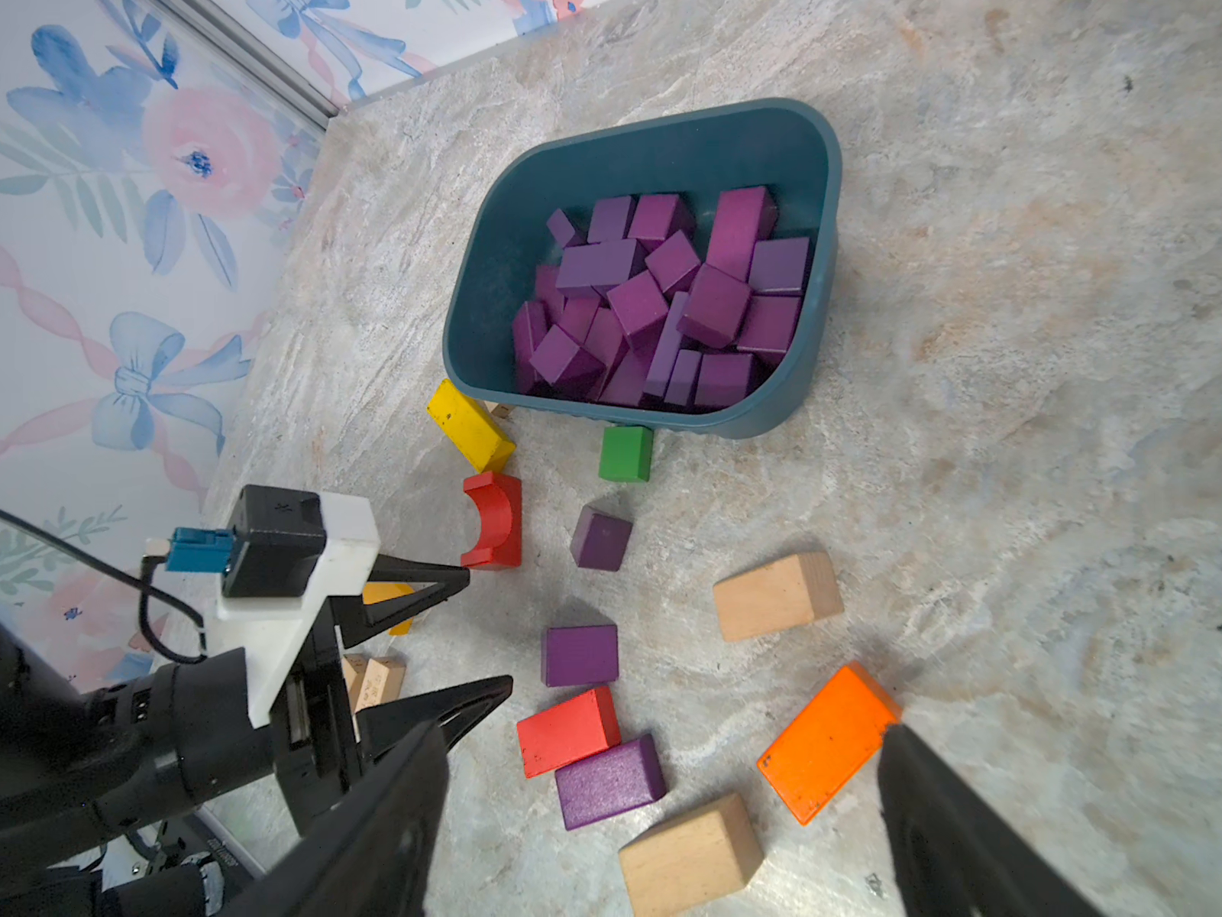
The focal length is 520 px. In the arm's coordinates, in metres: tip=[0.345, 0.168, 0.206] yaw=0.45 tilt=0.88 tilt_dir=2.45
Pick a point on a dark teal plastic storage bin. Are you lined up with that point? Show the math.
Dark teal plastic storage bin: at (764, 141)
Going straight down, the gripper lands at: (835, 684)
Gap right in the image ≈ -0.006 m
Gap up in the image ≈ 0.250 m
Image right, in the arm's axes = (cos(yaw), sin(yaw)) = (cos(0.45), sin(0.45)) = (0.900, 0.435)
Image up, in the arm's axes = (-sin(yaw), cos(yaw)) = (-0.435, 0.900)
Move = gap right × image right + gap up × image up = -0.006 × (0.900, 0.435) + 0.250 × (-0.435, 0.900) = (-0.114, 0.222) m
New position = tip + move = (0.345, 0.168) + (-0.114, 0.222) = (0.231, 0.390) m
Length of the move = √((-0.114)² + 0.222²) = 0.250 m
Lined up (within 0.02 m)? 0.250 ≥ 0.02, so no
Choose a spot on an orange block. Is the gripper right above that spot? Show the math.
Orange block: at (831, 737)
Going straight down, the gripper lands at: (835, 684)
Gap right in the image ≈ -0.004 m
Gap up in the image ≈ -0.020 m
Image right, in the arm's axes = (cos(yaw), sin(yaw)) = (cos(0.45), sin(0.45)) = (0.900, 0.435)
Image up, in the arm's axes = (-sin(yaw), cos(yaw)) = (-0.435, 0.900)
Move = gap right × image right + gap up × image up = -0.004 × (0.900, 0.435) + (-0.020) × (-0.435, 0.900) = (0.005, -0.020) m
New position = tip + move = (0.345, 0.168) + (0.005, -0.020) = (0.350, 0.148) m
Length of the move = √(0.005² + (-0.020)²) = 0.021 m
Lined up (within 0.02 m)? 0.021 ≥ 0.02, so no
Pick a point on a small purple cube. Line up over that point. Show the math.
Small purple cube: at (607, 785)
Going straight down, the gripper lands at: (835, 684)
Gap right in the image ≈ -0.130 m
Gap up in the image ≈ -0.054 m
Image right, in the arm's axes = (cos(yaw), sin(yaw)) = (cos(0.45), sin(0.45)) = (0.900, 0.435)
Image up, in the arm's axes = (-sin(yaw), cos(yaw)) = (-0.435, 0.900)
Move = gap right × image right + gap up × image up = -0.130 × (0.900, 0.435) + (-0.054) × (-0.435, 0.900) = (-0.094, -0.105) m
New position = tip + move = (0.345, 0.168) + (-0.094, -0.105) = (0.251, 0.063) m
Length of the move = √((-0.094)² + (-0.105)²) = 0.141 m
Lined up before the move (within 0.02 m)? 0.141 ≥ 0.02, so no
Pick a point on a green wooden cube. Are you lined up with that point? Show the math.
Green wooden cube: at (627, 441)
Going straight down, the gripper lands at: (835, 684)
Gap right in the image ≈ -0.119 m
Gap up in the image ≈ 0.130 m
Image right, in the arm's axes = (cos(yaw), sin(yaw)) = (cos(0.45), sin(0.45)) = (0.900, 0.435)
Image up, in the arm's axes = (-sin(yaw), cos(yaw)) = (-0.435, 0.900)
Move = gap right × image right + gap up × image up = -0.119 × (0.900, 0.435) + 0.130 × (-0.435, 0.900) = (-0.164, 0.065) m
New position = tip + move = (0.345, 0.168) + (-0.164, 0.065) = (0.181, 0.233) m
Length of the move = √((-0.164)² + 0.065²) = 0.176 m
Lined up (within 0.02 m)? 0.176 ≥ 0.02, so no
